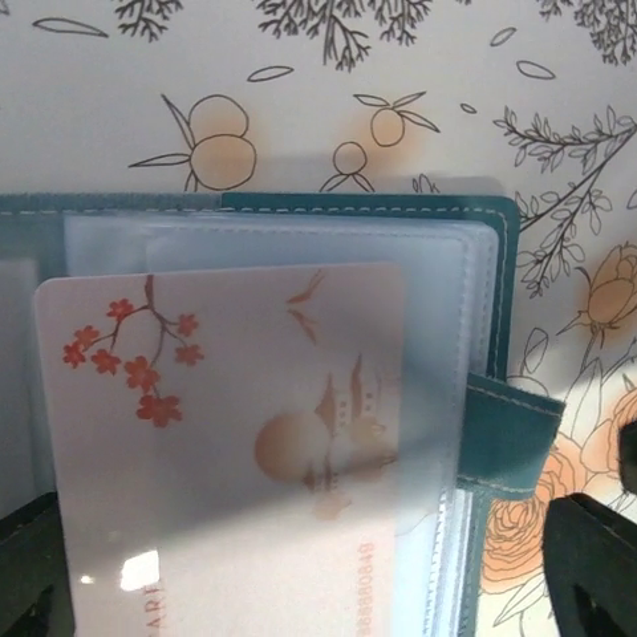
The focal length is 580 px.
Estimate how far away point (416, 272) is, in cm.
9.1
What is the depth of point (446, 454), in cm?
10.1
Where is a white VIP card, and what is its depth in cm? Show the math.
Pixel: (220, 372)
Opposite edges: (53, 450), (396, 450)
Size in pixels = 396 - 53 = 343 px
Real size: about 5.4 cm
Depth = focal length * real size / size in pixels = 580 * 5.4 / 343 = 9.1 cm
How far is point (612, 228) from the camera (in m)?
0.124
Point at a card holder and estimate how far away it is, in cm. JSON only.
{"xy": [9, 231], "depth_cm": 8.6}
